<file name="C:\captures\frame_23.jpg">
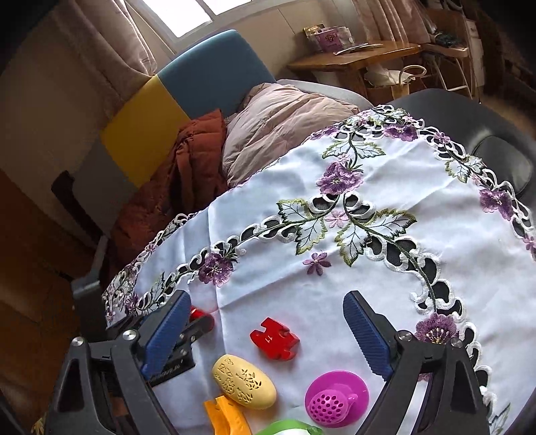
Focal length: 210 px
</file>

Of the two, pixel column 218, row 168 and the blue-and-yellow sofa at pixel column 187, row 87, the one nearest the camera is pixel column 218, row 168.
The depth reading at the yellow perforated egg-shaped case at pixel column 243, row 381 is 15.0 cm.
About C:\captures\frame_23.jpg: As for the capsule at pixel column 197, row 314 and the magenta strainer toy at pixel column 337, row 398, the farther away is the capsule.
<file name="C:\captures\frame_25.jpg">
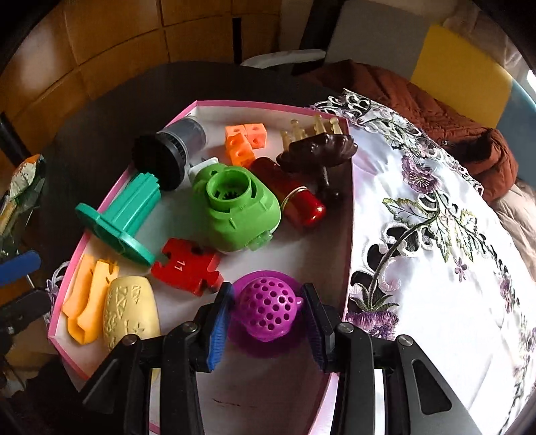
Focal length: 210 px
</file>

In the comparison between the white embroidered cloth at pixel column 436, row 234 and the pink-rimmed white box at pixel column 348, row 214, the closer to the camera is the pink-rimmed white box.
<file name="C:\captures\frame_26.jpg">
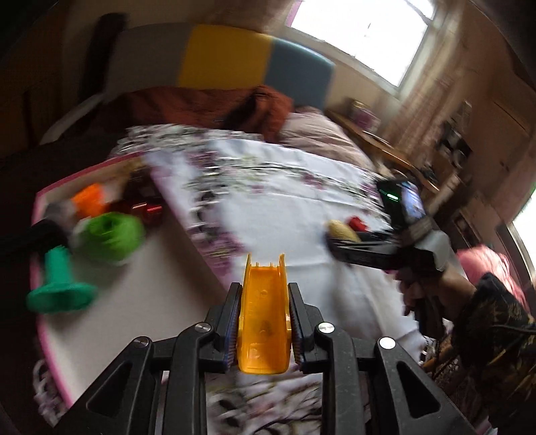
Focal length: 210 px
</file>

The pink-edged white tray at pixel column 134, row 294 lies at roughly 16.7 cm from the camera.
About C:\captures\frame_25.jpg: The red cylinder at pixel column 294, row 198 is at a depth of 13.7 cm.
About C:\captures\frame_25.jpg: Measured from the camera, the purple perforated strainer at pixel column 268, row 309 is 8.5 cm away.
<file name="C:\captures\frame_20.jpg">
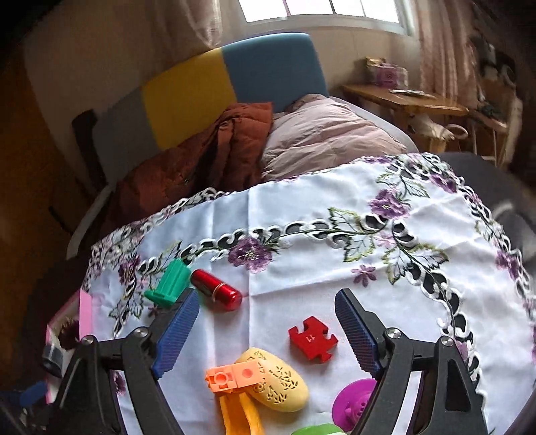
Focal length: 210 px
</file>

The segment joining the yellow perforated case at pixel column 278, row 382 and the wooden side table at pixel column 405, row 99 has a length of 93.9 cm.
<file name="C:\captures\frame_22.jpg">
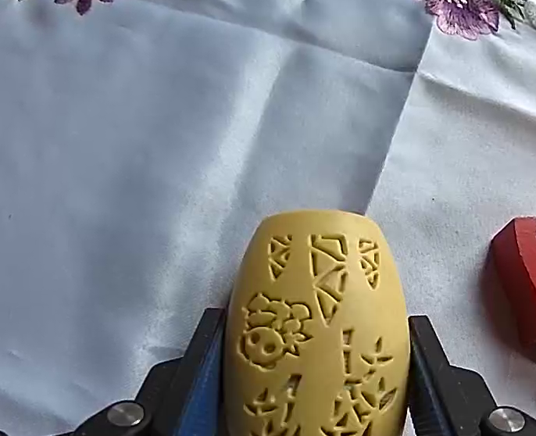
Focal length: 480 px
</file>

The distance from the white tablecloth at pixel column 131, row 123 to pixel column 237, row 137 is 3.5 cm.
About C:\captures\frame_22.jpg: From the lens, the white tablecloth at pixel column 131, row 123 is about 14.6 cm away.
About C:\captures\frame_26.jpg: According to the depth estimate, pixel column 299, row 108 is 86.6 cm from the camera.
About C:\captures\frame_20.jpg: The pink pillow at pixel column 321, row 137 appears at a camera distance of 43.6 cm.
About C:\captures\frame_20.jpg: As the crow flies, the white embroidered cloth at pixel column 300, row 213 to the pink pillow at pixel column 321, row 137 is 25.7 cm.
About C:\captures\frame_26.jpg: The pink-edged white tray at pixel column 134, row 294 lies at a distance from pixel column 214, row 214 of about 14.7 cm.
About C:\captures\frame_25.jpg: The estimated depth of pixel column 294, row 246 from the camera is 14.5 cm.
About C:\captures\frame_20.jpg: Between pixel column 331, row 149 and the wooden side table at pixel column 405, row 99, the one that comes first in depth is pixel column 331, row 149.
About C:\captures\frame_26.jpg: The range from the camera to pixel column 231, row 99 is 62.1 cm.
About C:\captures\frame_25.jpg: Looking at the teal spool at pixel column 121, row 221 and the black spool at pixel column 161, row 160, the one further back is the black spool.
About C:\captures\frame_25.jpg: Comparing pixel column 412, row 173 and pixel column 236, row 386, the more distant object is pixel column 412, row 173.
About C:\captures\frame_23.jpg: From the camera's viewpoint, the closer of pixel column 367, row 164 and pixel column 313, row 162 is pixel column 367, row 164.
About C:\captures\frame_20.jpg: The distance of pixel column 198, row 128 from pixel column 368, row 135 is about 62.4 cm.
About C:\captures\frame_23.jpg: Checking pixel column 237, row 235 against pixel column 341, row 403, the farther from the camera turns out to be pixel column 237, row 235.
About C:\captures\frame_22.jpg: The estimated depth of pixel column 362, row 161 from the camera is 14.5 cm.
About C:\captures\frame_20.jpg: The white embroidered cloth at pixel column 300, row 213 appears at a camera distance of 29.2 cm.
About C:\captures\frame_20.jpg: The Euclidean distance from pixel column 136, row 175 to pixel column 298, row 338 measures 76.5 cm.
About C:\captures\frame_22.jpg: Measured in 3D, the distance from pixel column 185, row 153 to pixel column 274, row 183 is 2.8 cm.
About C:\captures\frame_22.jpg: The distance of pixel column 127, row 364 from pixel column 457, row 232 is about 10.1 cm.
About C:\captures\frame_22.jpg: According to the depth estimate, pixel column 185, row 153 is 14.3 cm from the camera.
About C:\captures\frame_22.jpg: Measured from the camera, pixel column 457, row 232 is 13.6 cm away.
